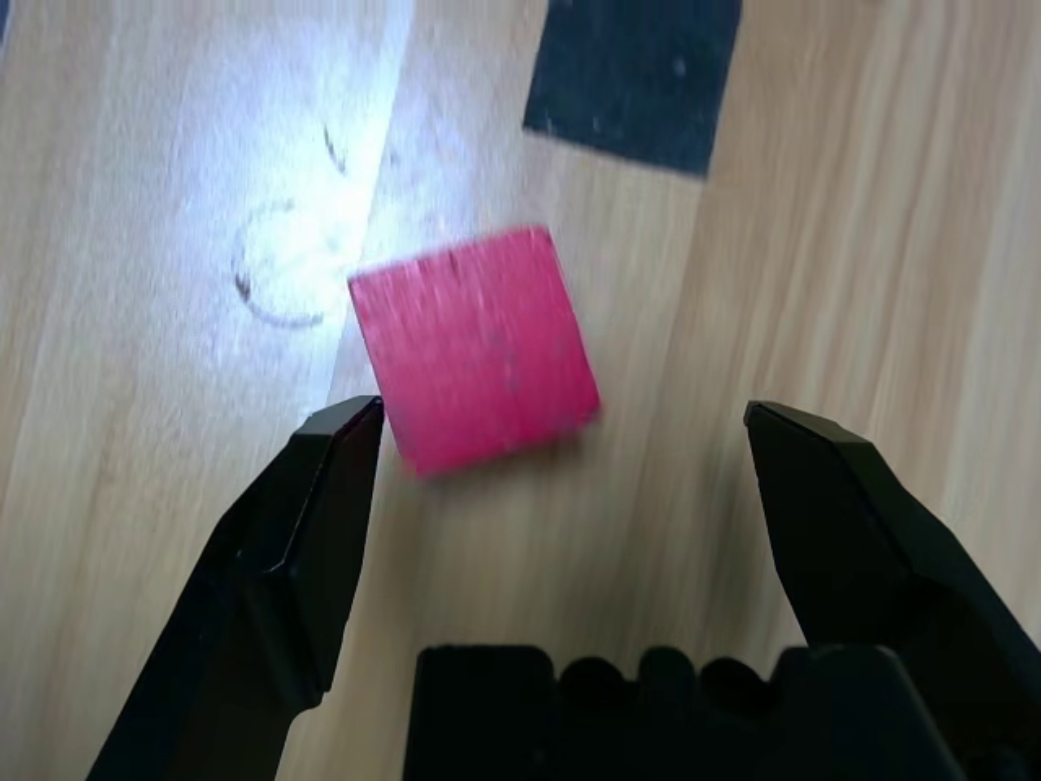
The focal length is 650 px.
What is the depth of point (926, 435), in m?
0.164
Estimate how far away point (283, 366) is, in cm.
15.3
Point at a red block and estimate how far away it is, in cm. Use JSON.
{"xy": [472, 334], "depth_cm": 12.0}
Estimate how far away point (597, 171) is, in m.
0.158
